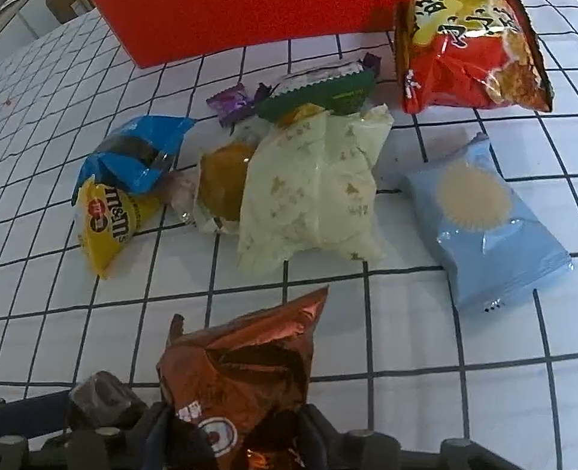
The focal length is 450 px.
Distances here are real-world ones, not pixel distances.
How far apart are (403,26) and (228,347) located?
20.5cm

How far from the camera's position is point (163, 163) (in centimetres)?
24.3

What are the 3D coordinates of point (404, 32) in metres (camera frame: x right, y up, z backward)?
(0.067, 0.116, -0.229)

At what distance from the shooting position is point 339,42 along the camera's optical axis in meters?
0.32

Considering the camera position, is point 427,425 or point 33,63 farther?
point 33,63

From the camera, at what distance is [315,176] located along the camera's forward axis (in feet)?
0.61

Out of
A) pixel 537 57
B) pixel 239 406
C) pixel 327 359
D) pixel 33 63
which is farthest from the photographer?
pixel 33 63

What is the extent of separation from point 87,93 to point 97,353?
0.954 feet

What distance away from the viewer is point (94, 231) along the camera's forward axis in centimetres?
23.0

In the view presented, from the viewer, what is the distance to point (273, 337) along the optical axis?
13.0cm

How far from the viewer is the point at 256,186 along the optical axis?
19.7 cm

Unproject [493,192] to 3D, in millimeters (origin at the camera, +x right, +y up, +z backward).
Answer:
(92, 22, -186)

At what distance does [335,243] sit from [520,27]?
164 mm

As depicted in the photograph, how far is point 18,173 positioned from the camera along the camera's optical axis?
1.152 feet

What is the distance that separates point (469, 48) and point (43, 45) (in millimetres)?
609

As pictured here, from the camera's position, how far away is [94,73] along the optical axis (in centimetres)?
41.7

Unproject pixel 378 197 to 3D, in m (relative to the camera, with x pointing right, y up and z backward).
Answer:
(0.045, 0.019, -0.220)

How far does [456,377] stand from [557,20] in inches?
11.75

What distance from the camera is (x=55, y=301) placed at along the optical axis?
0.24 metres

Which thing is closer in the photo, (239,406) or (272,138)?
(239,406)

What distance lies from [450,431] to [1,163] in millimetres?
439

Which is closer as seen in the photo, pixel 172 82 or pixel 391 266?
pixel 391 266

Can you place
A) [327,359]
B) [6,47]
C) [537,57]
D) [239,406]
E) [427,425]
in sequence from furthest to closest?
[6,47]
[537,57]
[327,359]
[427,425]
[239,406]
